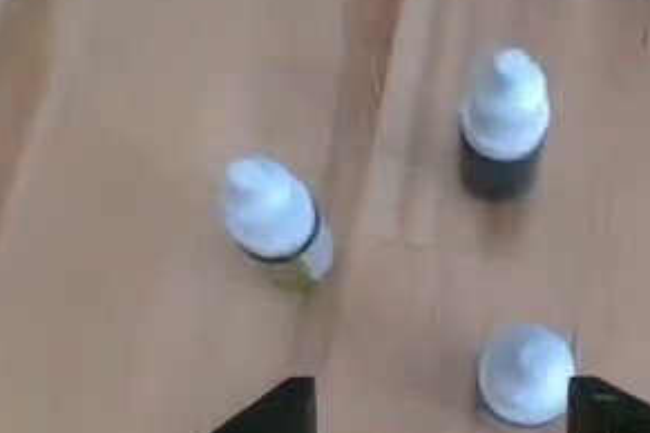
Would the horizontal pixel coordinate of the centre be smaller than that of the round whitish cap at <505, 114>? Yes.
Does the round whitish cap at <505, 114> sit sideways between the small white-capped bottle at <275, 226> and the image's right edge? Yes.
